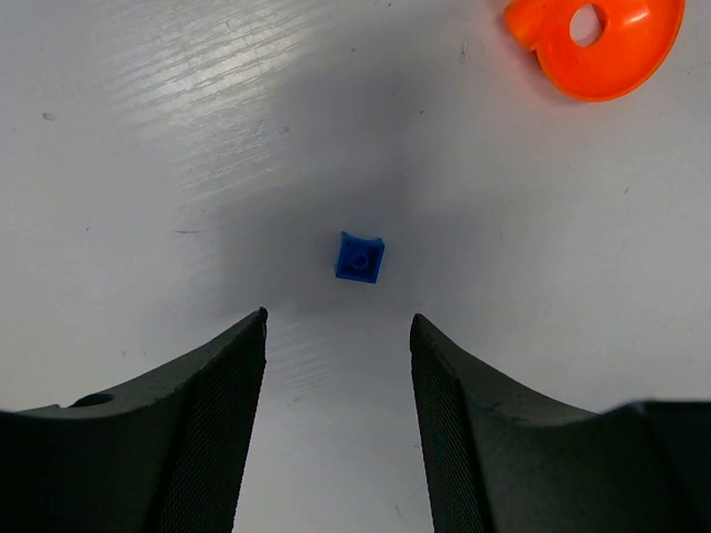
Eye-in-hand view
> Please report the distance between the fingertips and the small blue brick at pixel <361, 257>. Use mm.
30 mm
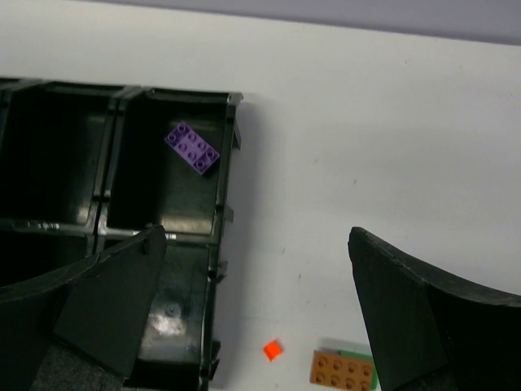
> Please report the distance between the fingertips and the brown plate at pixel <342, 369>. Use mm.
265 mm
